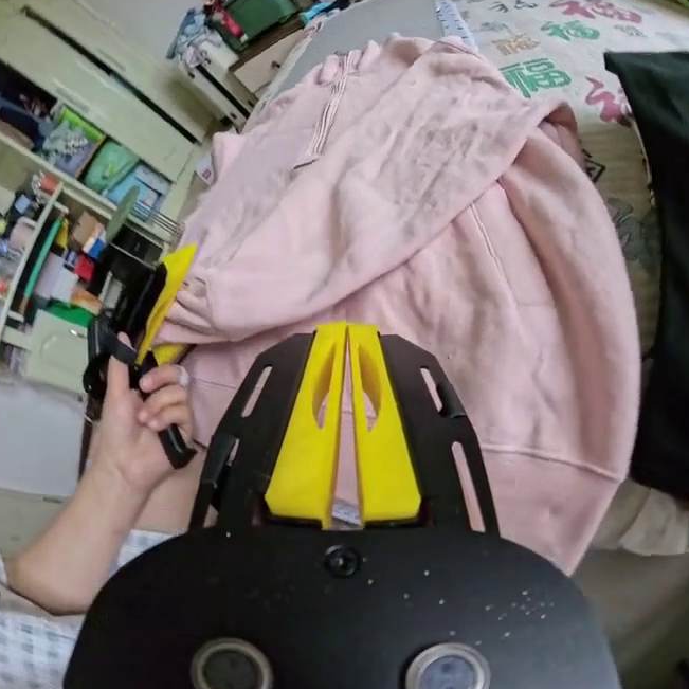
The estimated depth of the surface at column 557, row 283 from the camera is 0.199m.
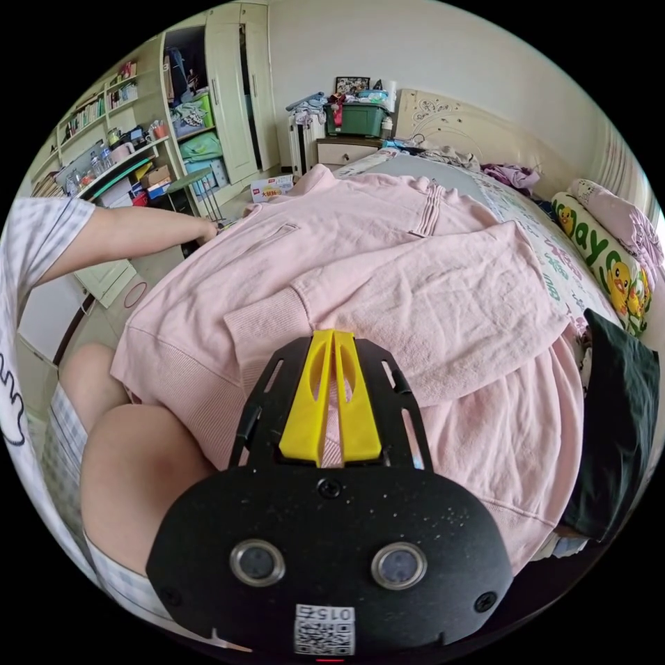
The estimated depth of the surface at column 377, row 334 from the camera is 0.199m.
